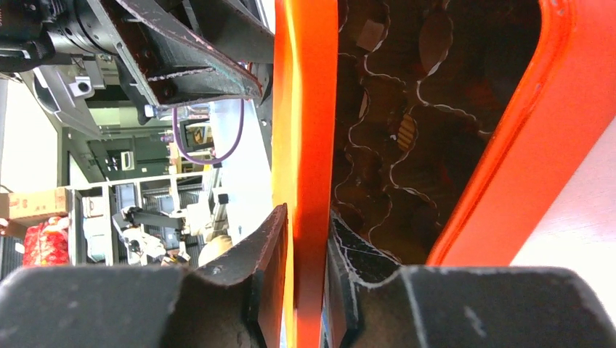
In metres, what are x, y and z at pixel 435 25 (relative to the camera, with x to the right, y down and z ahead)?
(0.065, -0.076, 0.157)

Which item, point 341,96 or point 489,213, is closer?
point 489,213

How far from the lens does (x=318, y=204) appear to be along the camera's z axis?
0.092 meters

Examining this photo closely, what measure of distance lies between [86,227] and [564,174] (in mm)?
4070

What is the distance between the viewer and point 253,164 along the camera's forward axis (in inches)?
22.54

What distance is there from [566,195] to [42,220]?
4.156m

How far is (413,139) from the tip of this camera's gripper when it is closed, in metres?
0.064

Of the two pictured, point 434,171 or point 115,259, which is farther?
point 115,259

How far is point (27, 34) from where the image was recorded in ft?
0.733

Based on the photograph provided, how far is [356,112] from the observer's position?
0.708 feet

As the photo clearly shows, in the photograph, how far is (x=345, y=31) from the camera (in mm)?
197

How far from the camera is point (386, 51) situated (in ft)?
0.547

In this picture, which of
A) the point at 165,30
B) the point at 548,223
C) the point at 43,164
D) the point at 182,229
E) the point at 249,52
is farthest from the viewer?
the point at 43,164

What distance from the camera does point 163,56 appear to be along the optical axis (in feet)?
0.708

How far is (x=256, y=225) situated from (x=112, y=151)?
455.3cm

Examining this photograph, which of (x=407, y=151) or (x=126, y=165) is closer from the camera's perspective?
(x=407, y=151)

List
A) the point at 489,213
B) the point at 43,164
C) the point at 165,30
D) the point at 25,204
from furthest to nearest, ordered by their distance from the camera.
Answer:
the point at 43,164, the point at 25,204, the point at 165,30, the point at 489,213

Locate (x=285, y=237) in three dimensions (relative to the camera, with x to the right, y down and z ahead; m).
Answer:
(-0.008, 0.025, 0.126)

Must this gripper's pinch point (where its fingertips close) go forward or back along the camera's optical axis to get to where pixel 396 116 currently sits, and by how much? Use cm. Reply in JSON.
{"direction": "forward", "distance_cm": 4.3}

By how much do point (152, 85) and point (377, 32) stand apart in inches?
6.16

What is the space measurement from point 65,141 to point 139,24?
4.990 m

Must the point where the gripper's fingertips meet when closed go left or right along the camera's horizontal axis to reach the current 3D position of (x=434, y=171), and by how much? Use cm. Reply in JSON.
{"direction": "right", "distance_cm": 6.7}

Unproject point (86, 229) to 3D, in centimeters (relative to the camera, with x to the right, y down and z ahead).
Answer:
(-233.8, 57.9, 331.4)

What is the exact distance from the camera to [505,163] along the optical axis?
99 millimetres

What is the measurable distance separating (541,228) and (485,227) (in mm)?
41

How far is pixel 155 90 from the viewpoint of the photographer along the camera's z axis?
0.734ft

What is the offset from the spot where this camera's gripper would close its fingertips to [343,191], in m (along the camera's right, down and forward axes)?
(0.027, -0.006, 0.063)
